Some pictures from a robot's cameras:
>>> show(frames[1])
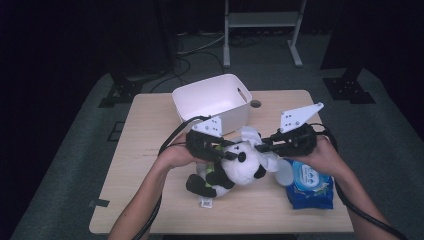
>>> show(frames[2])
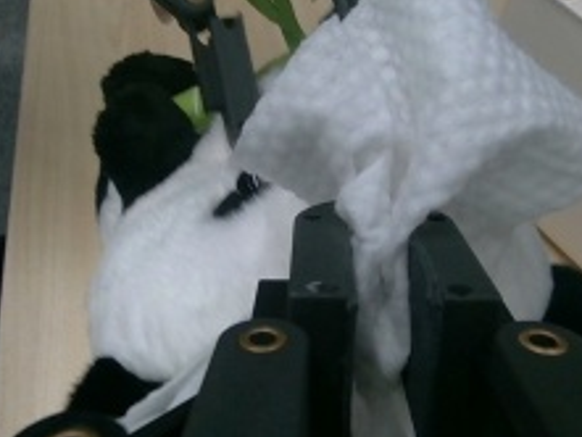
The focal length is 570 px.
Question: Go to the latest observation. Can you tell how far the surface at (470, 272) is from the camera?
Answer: ~7.6 cm.

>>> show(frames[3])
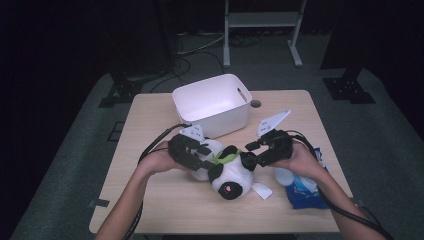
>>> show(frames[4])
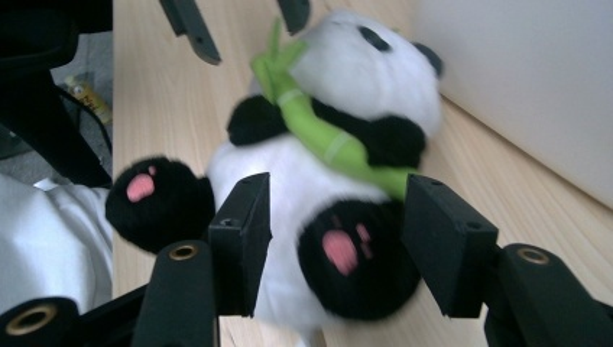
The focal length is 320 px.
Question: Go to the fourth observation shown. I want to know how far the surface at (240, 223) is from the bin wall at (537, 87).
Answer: ~23.6 cm.

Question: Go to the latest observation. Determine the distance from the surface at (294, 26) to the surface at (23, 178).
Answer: ~137.7 cm.

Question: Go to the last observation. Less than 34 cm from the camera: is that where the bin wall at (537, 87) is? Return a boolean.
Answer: True

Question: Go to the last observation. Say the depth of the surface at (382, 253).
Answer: ~13.4 cm.

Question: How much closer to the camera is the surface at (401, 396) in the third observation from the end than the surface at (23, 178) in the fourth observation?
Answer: 102.2 cm.

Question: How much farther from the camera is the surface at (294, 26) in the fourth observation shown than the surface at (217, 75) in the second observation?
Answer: 2.3 cm.

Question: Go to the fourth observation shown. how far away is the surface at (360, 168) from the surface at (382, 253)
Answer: ~4.1 cm.

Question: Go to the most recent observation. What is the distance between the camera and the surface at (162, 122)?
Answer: ~31.5 cm.

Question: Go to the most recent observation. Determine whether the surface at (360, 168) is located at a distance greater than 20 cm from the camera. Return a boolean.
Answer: False

